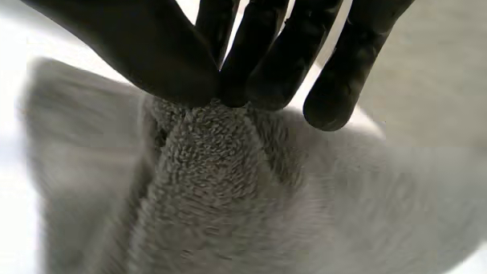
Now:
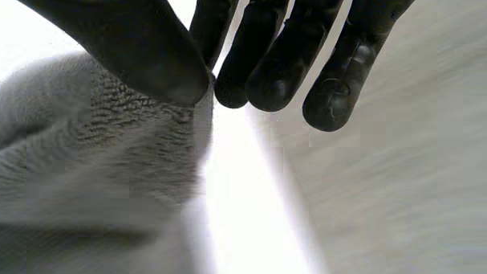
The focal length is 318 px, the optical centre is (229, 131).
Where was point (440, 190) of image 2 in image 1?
out of view
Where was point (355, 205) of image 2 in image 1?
out of view
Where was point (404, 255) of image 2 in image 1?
out of view
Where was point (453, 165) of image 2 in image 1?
out of view
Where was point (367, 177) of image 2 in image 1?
out of view
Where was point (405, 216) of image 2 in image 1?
out of view
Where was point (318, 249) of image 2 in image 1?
out of view
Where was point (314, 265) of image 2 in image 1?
out of view
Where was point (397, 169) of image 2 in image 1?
out of view
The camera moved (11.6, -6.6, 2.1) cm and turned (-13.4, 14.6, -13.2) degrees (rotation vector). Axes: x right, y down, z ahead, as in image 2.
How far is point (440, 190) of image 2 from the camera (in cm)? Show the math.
Match in image 1: out of view, so can't triangulate
Depth by eye ~ 51.3 cm
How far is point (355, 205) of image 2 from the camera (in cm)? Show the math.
Match in image 1: out of view, so can't triangulate
Depth by eye ~ 58.6 cm
